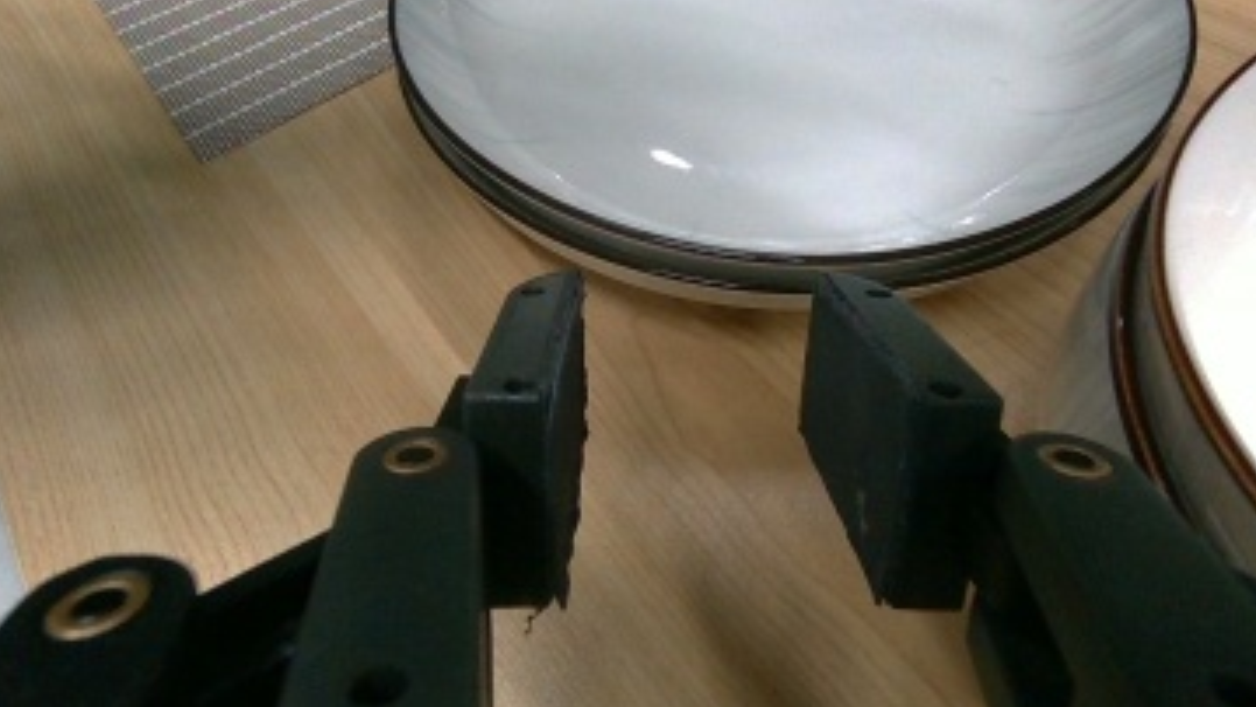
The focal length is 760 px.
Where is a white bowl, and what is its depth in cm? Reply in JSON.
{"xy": [785, 71], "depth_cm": 19.8}
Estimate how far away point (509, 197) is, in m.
0.144
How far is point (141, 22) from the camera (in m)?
0.242
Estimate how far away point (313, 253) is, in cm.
18.4
